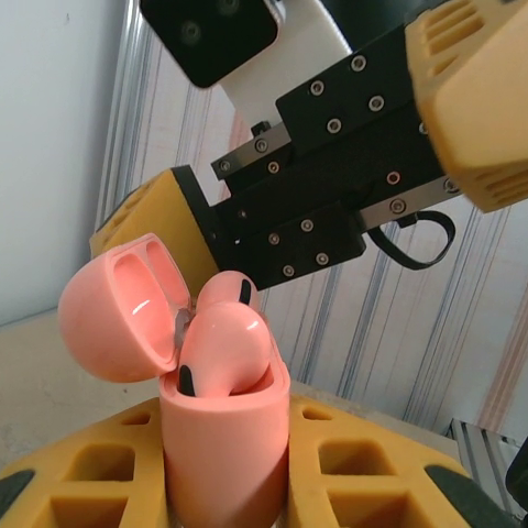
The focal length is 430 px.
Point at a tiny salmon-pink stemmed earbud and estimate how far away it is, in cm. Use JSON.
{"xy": [227, 351], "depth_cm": 6.7}
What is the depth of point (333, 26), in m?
0.157
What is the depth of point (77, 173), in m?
0.887
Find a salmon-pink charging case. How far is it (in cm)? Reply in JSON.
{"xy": [227, 442], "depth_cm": 6.1}
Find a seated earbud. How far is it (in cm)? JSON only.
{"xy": [233, 286], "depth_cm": 8.4}
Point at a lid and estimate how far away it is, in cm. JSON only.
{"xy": [123, 305], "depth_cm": 6.8}
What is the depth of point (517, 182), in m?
0.087
